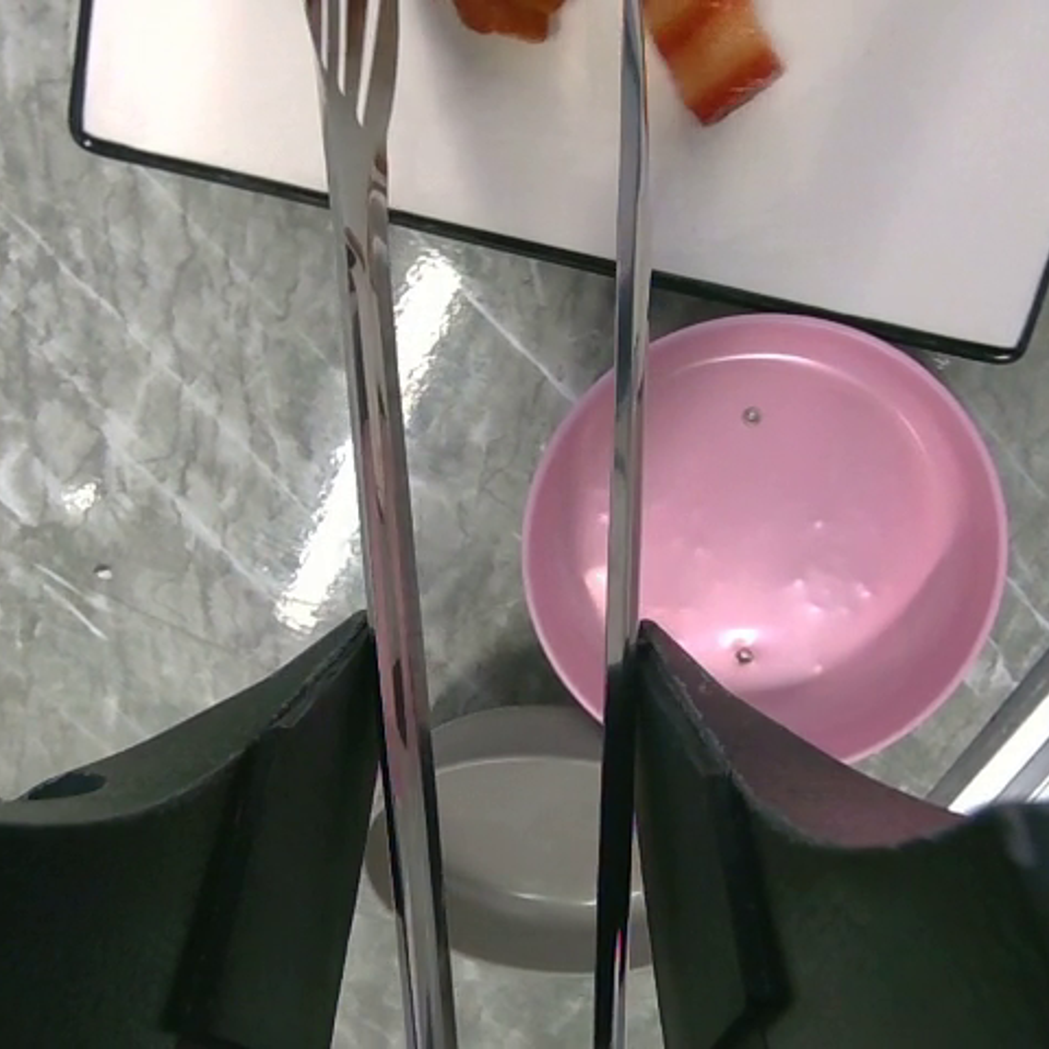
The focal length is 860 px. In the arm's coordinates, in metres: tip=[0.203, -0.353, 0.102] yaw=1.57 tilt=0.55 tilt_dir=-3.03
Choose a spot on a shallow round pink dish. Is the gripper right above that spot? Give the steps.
Shallow round pink dish: pixel (822, 525)
Where the gripper would land: (537, 520)
Offset right in the picture ≈ 0.072 m
Offset up in the picture ≈ -0.005 m
Picture right, in the arm's axes = (cos(yaw), sin(yaw)) = (cos(1.57), sin(1.57)) = (0.001, 1.000)
Picture up, in the arm's axes = (-sin(yaw), cos(yaw)) = (-1.000, 0.001)
Move = offset right · picture right + offset up · picture up = 0.072 · (0.001, 1.000) + (-0.005) · (-1.000, 0.001) = (0.005, 0.072) m
Target = tip + move = (0.203, -0.353) + (0.005, 0.072) = (0.208, -0.281) m
Distance to move = √(0.005² + 0.072²) = 0.072 m
Lined up (within 0.02 m)? 0.072 ≥ 0.02, so no
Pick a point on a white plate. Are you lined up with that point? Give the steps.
White plate: pixel (890, 191)
Where the gripper would land: (537, 520)
Offset right in the picture ≈ 0.075 m
Offset up in the picture ≈ 0.075 m
Picture right, in the arm's axes = (cos(yaw), sin(yaw)) = (cos(1.57), sin(1.57)) = (0.001, 1.000)
Picture up, in the arm's axes = (-sin(yaw), cos(yaw)) = (-1.000, 0.001)
Move = offset right · picture right + offset up · picture up = 0.075 · (0.001, 1.000) + 0.075 · (-1.000, 0.001) = (-0.075, 0.075) m
Target = tip + move = (0.203, -0.353) + (-0.075, 0.075) = (0.128, -0.278) m
Distance to move = √((-0.075)² + 0.075²) = 0.106 m
Lined up (within 0.02 m)? 0.106 ≥ 0.02, so no
